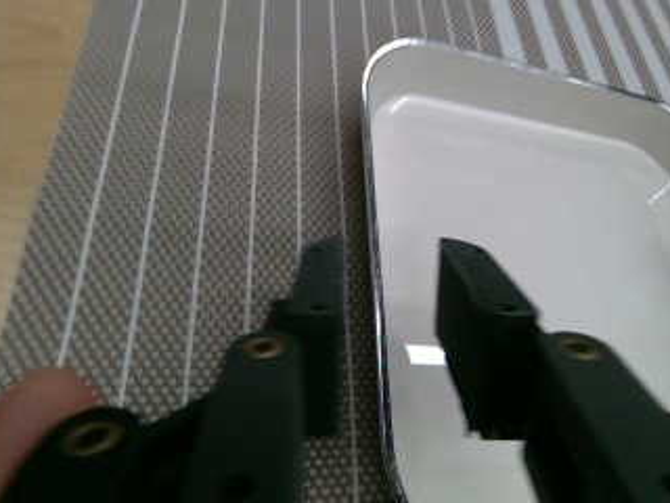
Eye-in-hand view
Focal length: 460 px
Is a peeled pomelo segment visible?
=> Nope.
